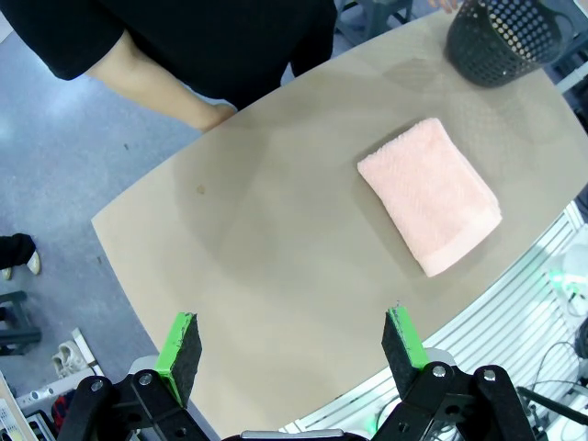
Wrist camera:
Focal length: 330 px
> Which of the towel @ <431, 191> or the point at <509, 333> is the shorter distance from the camera?
the towel @ <431, 191>
> Which of the point at <277, 406> or the point at <453, 347> is the shorter distance from the camera?
the point at <277, 406>
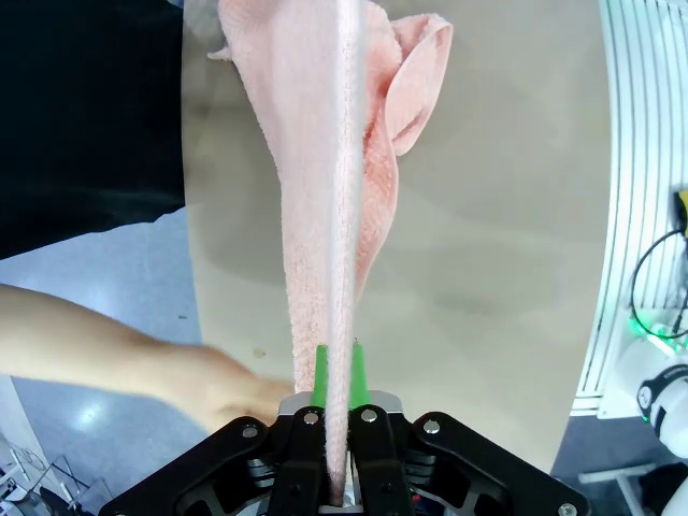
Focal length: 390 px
> Which of the point at <602, 142> or the point at <73, 454> is the shorter distance from the camera?
the point at <602, 142>
> Which of the point at <620, 491> or the point at <48, 353> is the shorter distance from the camera?
the point at <48, 353>
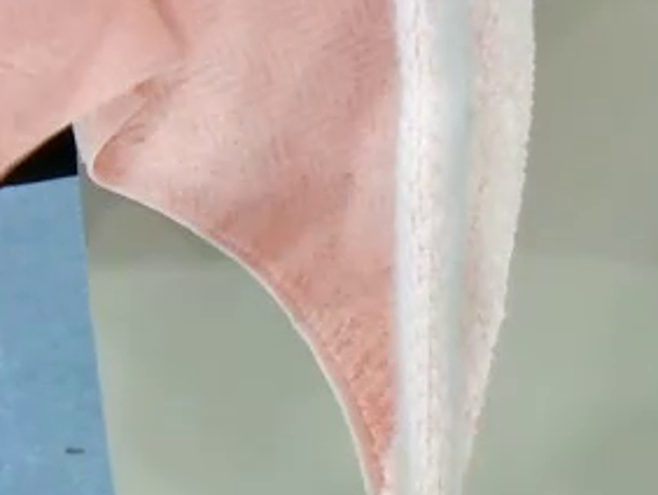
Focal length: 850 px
> Which of the point at <29, 272> or the point at <169, 398> is the shorter distance from the camera?
the point at <169, 398>
> Which of the point at <346, 442> or the point at <642, 276> is the shorter distance from the camera?
the point at <642, 276>
